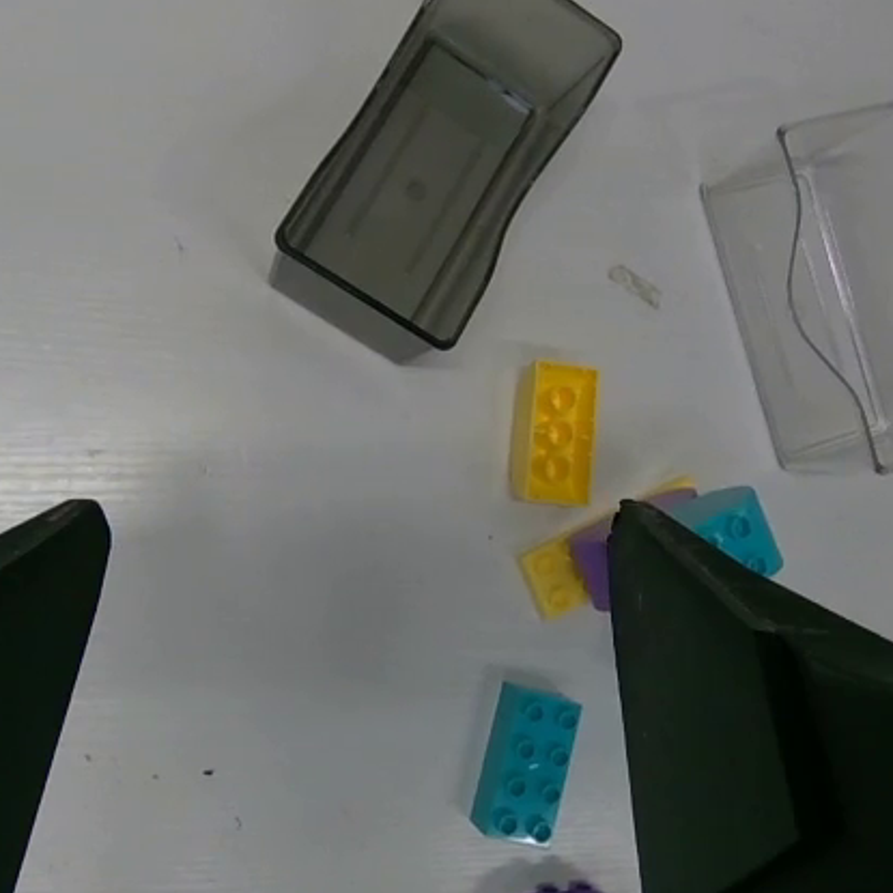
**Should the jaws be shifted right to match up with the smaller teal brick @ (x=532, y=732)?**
yes

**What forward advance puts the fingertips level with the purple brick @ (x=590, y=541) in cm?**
approximately 12.1 centimeters

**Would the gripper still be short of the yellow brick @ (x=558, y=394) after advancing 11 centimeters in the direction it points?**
yes

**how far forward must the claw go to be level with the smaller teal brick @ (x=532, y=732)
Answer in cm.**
approximately 5.0 centimeters

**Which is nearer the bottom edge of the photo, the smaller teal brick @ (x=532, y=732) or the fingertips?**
the smaller teal brick @ (x=532, y=732)

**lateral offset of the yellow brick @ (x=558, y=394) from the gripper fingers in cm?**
right by 9.3 centimeters

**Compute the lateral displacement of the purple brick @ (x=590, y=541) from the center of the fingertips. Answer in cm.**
right by 10.7 centimeters

